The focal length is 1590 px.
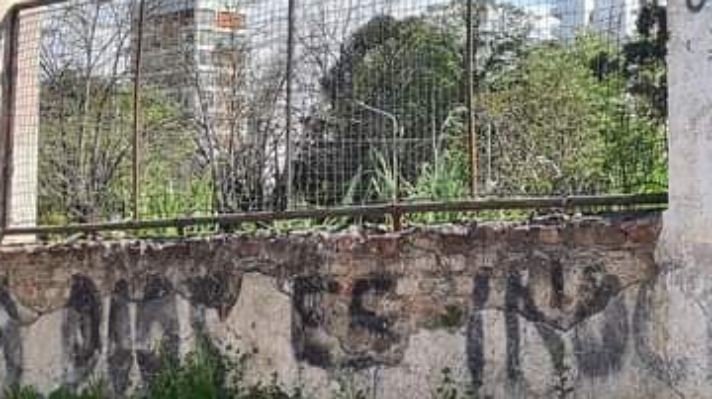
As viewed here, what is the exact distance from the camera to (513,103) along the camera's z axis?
8412 mm

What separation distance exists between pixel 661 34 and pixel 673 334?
1.61 meters

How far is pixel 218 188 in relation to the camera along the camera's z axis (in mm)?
9907

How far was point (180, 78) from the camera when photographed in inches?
400

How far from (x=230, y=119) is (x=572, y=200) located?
2767mm

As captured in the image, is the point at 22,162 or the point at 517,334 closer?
the point at 517,334

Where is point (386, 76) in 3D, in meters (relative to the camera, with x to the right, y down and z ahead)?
(0.17, -0.70, 8.93)

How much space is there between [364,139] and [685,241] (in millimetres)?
2439

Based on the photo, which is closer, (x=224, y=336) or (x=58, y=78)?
(x=224, y=336)

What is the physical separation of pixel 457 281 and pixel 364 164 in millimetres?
1316

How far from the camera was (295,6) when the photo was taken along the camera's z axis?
30.5 feet

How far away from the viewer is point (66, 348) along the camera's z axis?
391 inches

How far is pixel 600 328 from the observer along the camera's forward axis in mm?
7428

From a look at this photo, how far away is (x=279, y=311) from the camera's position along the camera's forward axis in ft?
29.0

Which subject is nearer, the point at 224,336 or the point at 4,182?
the point at 224,336

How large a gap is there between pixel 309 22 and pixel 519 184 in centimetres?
171

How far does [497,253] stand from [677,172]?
1.06 m

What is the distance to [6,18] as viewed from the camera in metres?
11.0

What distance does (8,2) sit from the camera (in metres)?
11.0

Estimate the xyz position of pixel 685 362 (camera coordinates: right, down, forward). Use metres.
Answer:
(1.47, 0.73, 7.09)

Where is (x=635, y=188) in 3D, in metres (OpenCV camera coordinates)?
(1.38, -0.05, 7.82)
